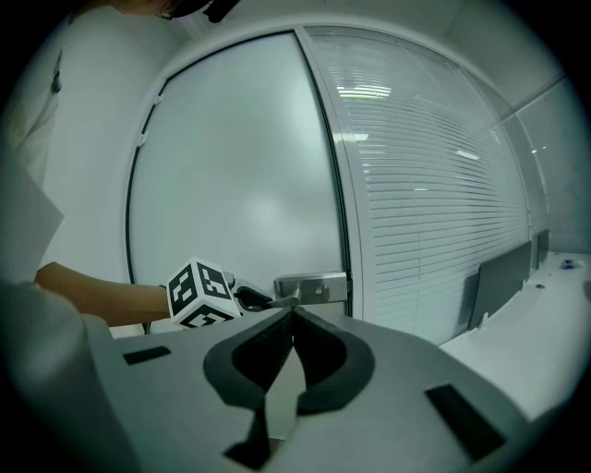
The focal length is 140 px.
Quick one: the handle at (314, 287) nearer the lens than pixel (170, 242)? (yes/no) Yes
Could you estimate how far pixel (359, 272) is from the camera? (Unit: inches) 11.4
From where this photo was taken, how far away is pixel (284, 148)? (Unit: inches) 13.2
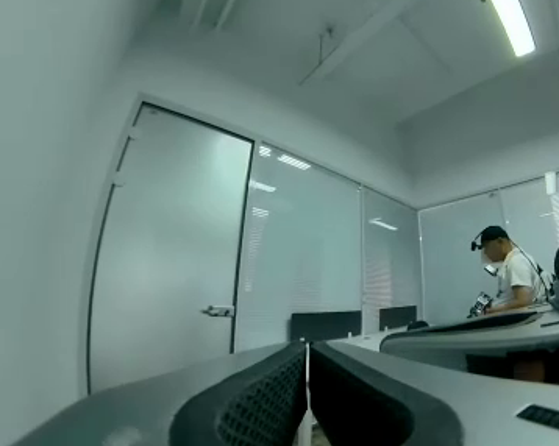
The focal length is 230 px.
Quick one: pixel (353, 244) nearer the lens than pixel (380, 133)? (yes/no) Yes
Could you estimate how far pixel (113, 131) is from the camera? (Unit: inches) 52.3
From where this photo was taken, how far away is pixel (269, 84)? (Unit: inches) 82.1
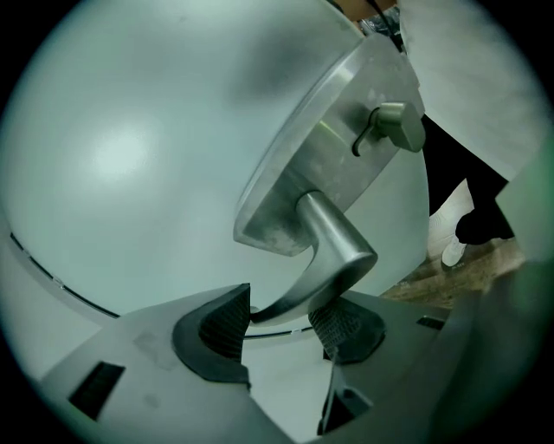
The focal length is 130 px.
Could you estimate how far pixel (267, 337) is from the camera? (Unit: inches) 24.1
